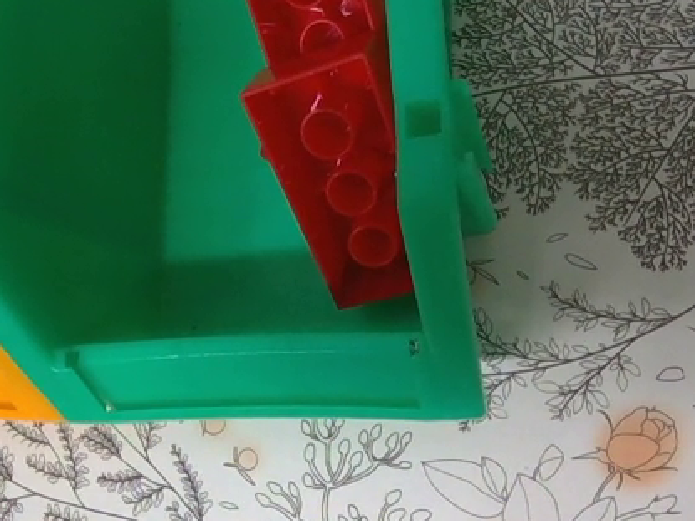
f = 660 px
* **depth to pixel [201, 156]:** 22.5 centimeters
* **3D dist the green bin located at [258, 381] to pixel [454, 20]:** 12.7 centimeters
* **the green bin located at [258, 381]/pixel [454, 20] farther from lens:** pixel [454, 20]
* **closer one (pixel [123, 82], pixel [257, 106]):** pixel [257, 106]
